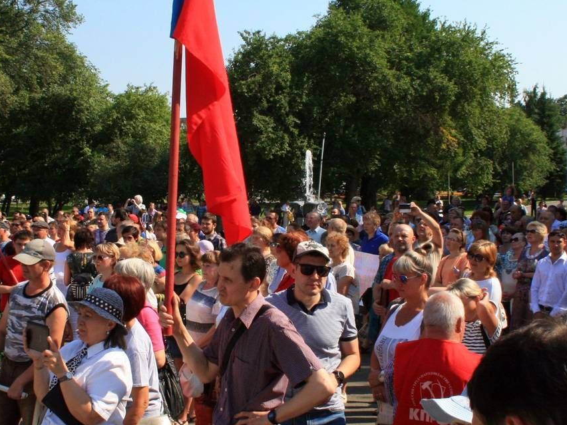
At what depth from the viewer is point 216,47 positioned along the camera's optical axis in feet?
17.2

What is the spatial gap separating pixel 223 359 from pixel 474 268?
11.5ft

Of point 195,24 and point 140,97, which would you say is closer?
point 195,24

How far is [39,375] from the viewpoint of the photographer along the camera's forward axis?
4.23 m

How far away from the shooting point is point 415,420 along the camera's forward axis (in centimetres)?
408

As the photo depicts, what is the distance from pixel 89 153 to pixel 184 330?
38315 millimetres

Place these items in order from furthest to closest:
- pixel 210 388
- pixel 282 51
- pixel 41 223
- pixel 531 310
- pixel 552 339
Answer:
pixel 282 51 > pixel 41 223 > pixel 531 310 > pixel 210 388 > pixel 552 339

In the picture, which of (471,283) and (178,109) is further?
(471,283)

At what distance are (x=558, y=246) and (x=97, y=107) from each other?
1453 inches

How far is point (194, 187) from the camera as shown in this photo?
128 ft

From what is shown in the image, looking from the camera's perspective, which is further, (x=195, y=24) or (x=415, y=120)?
(x=415, y=120)

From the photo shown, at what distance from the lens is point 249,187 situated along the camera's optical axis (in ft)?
130

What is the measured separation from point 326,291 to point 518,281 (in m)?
4.86

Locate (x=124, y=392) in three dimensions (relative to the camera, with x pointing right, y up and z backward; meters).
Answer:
(-0.81, -0.92, -4.12)

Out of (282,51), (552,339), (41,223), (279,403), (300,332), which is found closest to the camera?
(552,339)

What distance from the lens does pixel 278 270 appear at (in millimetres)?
8141

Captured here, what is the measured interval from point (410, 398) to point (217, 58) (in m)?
2.44

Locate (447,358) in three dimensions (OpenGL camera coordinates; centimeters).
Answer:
(81, -73, -411)

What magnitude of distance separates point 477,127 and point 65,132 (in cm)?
2172

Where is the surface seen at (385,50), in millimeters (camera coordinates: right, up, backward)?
(5043, 8067, -41428)

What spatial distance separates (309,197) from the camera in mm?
34541

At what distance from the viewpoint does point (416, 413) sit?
408cm

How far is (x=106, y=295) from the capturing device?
4.15 meters
